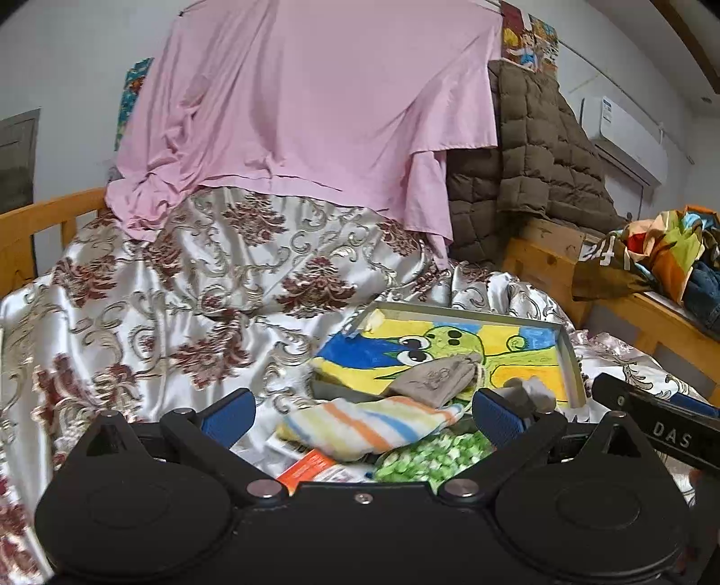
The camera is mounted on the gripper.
What's the depth of point (375, 113) in this frame, in centimeters? Round it.
105 cm, roughly.
Is point (166, 295) located more distant from the camera compared to point (508, 116)?
No
Estimate how far point (375, 113) lies from point (534, 123) in the physical scene. Report lengths in centimeters. Round it.
Around 57 cm, point to point.
Is point (214, 389) nearer to the point the photo was taken from than point (534, 123)?
Yes
Tell me how far into the scene point (74, 288) sits, measured from the camera. Report lengths in centimeters. Round it.
40 cm, roughly.
Give me the depth of point (171, 189). Report lengths in centimeters. Round it.
The camera is 83 cm from point (171, 189).
